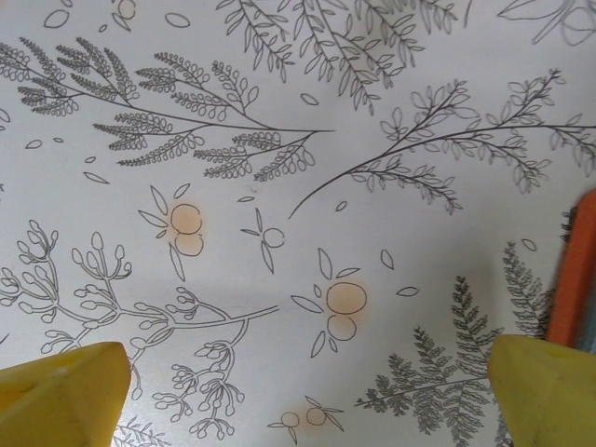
Q1. Compute the depth of pixel (104, 195) in camera coordinates.
(a) 12.0 centimeters
(b) 20.5 centimeters
(c) 7.1 centimeters
A1. (a) 12.0 centimeters

Q2. Estimate how far from the lens pixel (457, 159) is.
(a) 6.8 centimeters
(b) 2.7 centimeters
(c) 4.3 centimeters
(d) 10.8 centimeters
A2. (d) 10.8 centimeters

Q3. I want to know how far pixel (63, 47) is from pixel (2, 128).
(a) 3.5 centimeters
(b) 34.7 centimeters
(c) 7.5 centimeters
(d) 16.1 centimeters
A3. (a) 3.5 centimeters

Q4. Camera distance of pixel (194, 165)?
(a) 44.0 centimeters
(b) 11.6 centimeters
(c) 22.6 centimeters
A4. (b) 11.6 centimeters

